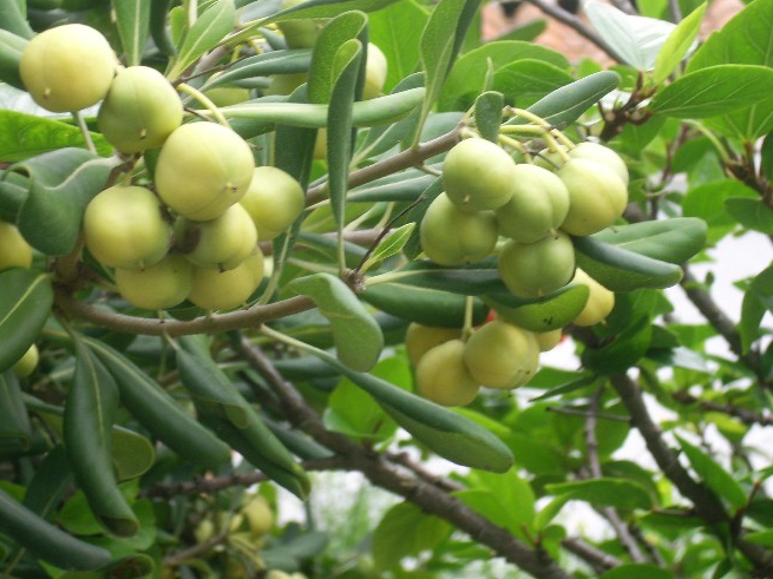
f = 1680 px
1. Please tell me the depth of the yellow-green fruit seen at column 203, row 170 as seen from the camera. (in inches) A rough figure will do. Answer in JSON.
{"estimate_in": 8}
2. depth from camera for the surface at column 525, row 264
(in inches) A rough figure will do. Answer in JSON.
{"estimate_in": 9}
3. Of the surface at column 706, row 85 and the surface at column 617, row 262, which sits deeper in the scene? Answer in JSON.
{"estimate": "surface at column 706, row 85"}
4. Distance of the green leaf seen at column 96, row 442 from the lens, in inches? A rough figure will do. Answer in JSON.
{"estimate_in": 11}
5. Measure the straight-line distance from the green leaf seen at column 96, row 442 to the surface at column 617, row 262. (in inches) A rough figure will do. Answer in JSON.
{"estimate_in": 3}
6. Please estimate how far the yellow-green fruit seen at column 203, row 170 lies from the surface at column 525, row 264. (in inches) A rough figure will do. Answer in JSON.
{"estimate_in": 2}
